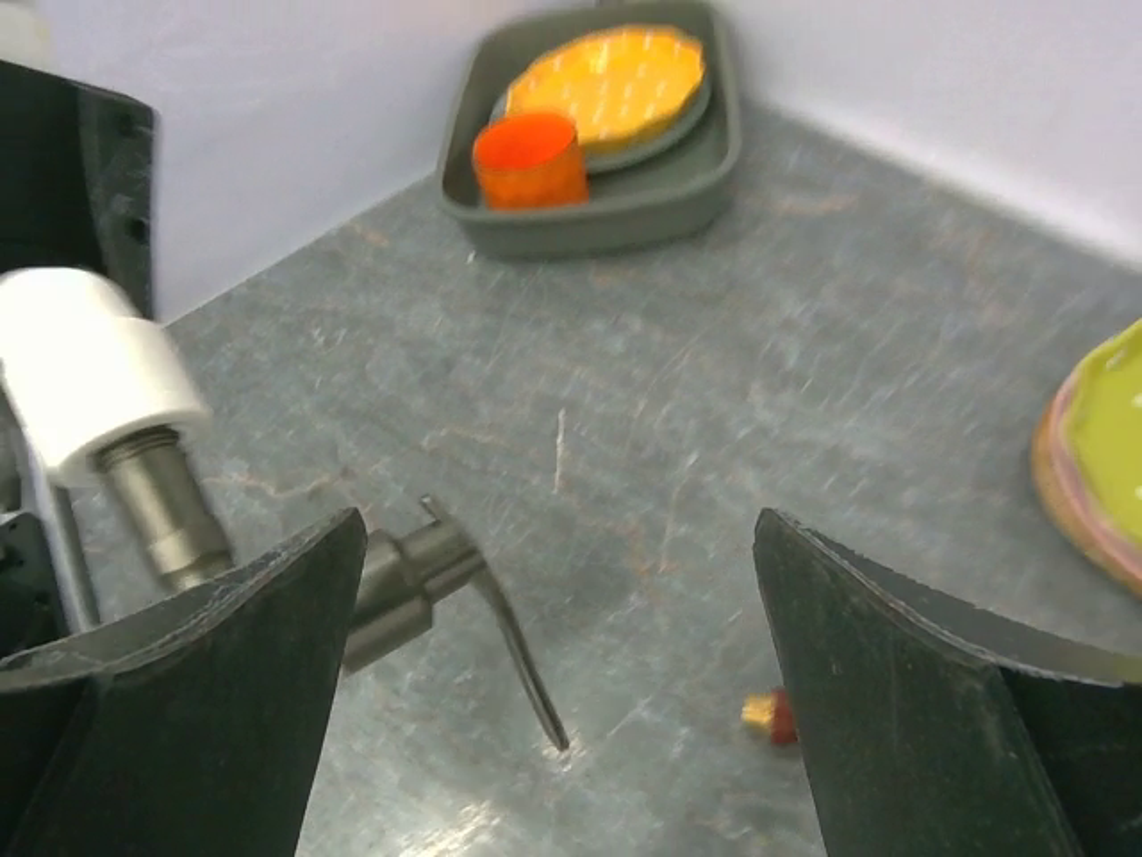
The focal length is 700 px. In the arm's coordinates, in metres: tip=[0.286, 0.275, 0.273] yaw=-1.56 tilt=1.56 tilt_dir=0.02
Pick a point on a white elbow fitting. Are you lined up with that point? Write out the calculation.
White elbow fitting: at (93, 374)
Going straight down, the gripper lands at: (638, 796)
Offset right in the picture ≈ -0.110 m
Offset up in the picture ≈ 0.037 m
Picture right, in the arm's axes = (cos(yaw), sin(yaw)) = (cos(-1.56), sin(-1.56)) = (0.011, -1.000)
Picture up, in the arm's axes = (-sin(yaw), cos(yaw)) = (1.000, 0.011)
Move = offset right × picture right + offset up × picture up = -0.110 × (0.011, -1.000) + 0.037 × (1.000, 0.011) = (0.036, 0.110) m
Goal = tip + move = (0.286, 0.275) + (0.036, 0.110) = (0.322, 0.385) m
Distance to move = √(0.036² + 0.110²) = 0.116 m
Lined up (within 0.02 m)? 0.116 ≥ 0.02, so no
